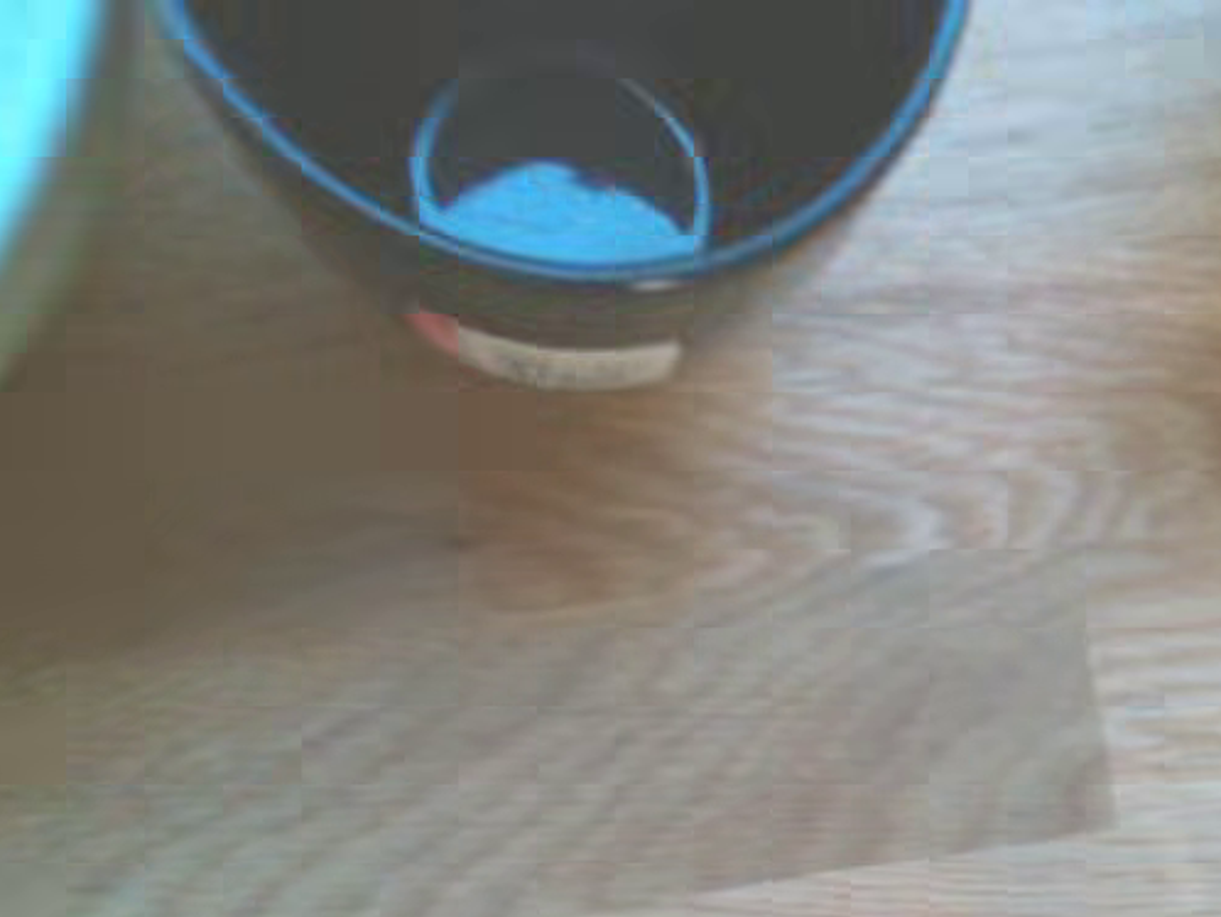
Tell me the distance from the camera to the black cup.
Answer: approximately 24.7cm
